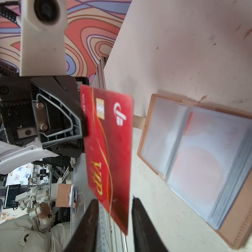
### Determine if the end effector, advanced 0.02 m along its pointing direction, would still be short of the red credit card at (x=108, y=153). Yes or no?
No

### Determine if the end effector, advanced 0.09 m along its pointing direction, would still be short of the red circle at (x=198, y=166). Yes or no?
No

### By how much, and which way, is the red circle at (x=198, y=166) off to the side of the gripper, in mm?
Right by 88 mm

